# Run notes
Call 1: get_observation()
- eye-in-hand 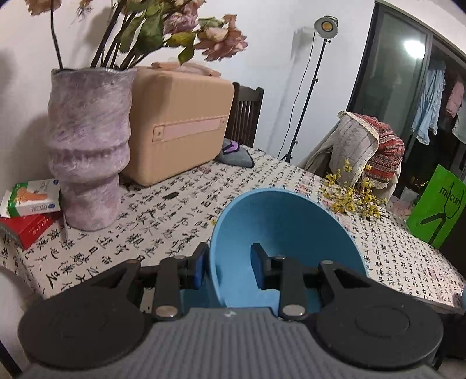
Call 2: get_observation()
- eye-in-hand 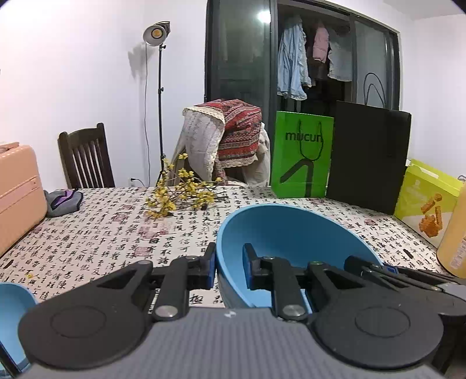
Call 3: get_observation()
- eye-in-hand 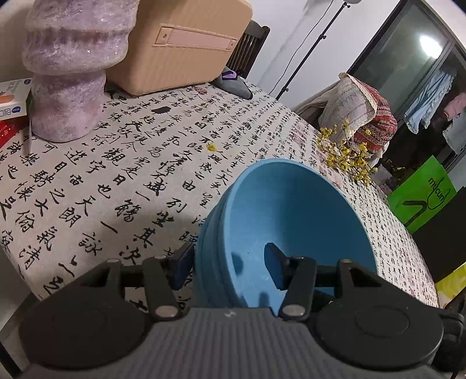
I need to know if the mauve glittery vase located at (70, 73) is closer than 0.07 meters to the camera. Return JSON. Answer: {"result": false}
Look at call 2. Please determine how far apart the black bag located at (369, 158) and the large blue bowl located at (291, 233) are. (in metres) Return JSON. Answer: {"result_m": 0.534}
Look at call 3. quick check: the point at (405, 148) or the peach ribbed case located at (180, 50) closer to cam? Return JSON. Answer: {"result": "peach ribbed case located at (180, 50)"}
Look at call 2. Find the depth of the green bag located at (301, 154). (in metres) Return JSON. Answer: {"result_m": 0.639}
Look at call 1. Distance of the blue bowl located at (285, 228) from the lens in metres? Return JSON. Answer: {"result_m": 0.206}
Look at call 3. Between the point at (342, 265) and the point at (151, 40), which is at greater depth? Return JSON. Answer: {"result": "point at (151, 40)"}
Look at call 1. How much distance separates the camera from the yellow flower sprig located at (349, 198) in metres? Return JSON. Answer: {"result_m": 0.554}
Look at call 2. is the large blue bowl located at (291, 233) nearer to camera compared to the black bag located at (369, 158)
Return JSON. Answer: {"result": true}
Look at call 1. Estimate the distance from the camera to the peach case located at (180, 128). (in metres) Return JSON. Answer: {"result_m": 0.423}
